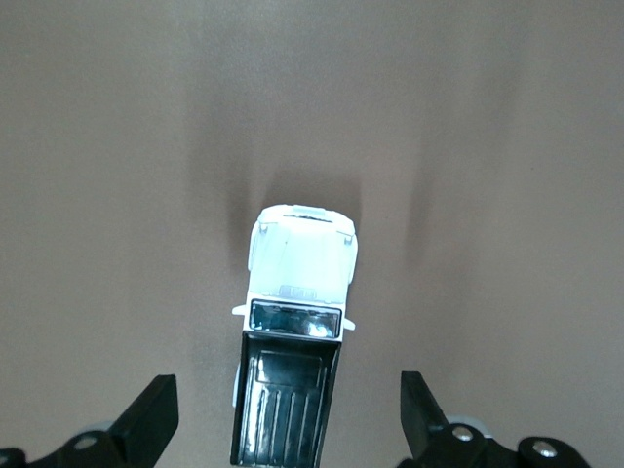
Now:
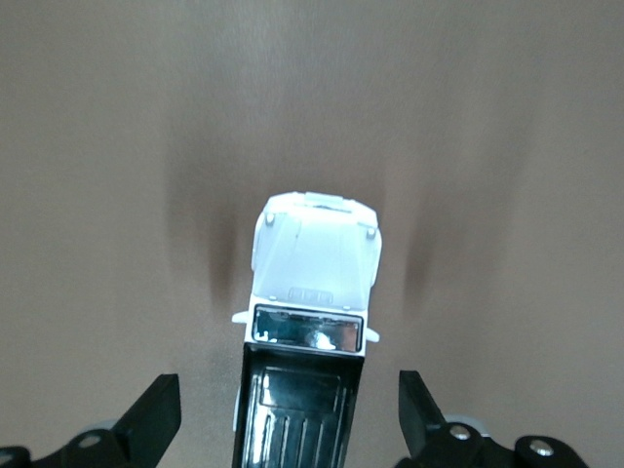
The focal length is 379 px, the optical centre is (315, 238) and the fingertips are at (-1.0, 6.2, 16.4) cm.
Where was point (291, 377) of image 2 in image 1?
[282, 359]
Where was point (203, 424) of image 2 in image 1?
[205, 403]
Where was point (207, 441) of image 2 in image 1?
[208, 417]
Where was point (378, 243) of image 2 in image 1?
[355, 247]
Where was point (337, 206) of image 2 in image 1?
[320, 216]
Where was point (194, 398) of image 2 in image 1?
[198, 380]
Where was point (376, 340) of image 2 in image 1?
[353, 328]
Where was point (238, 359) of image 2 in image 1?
[236, 346]
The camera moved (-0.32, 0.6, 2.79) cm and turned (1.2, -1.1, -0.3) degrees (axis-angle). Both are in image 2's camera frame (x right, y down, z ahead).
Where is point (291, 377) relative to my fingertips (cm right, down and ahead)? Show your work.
Same point in image 1: (282, 359)
Lens distortion: small, but there's too little parallax to triangulate reliably
Depth by eye ≈ 13.2 cm
Right of the camera = (x - centre x) * depth / focal length = (291 - 315) * 13.2 / 379 = -0.8 cm
Down from the camera = (y - centre y) * depth / focal length = (377 - 238) * 13.2 / 379 = 4.8 cm
Offset = (right, down, depth) - fingertips = (-0.8, 4.8, 13.2) - (-1.0, 6.2, 16.4) = (0.2, -1.4, -3.2) cm
Between the fingers? maybe
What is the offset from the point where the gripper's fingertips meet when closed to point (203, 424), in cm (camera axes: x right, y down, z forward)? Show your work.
Same point in image 1: (205, 403)
Lens distortion: small
Without the rotation = (205, 403) rotated by (-1.2, 1.1, 0.3) degrees = (211, 411)
Disparity in y = 411 - 424 = -13 px
Pixels from centre = 411 - 238 = 173 px
Depth = (focal length * move down - pixels from centre * move ahead) / disparity = (379 * 0.6 - 173 * 2.79) / (-13) = (227.4 - 482.67) / (-13) = -255.27 / (-13) = 19.6 cm
Right of the camera ≈ -5.9 cm
Down from the camera ≈ 9.8 cm
Offset = (right, down, depth) - fingertips = (-5.9, 9.8, 19.6) - (-1.0, 6.2, 16.4) = (-4.9, 3.6, 3.2) cm
Between the fingers? no
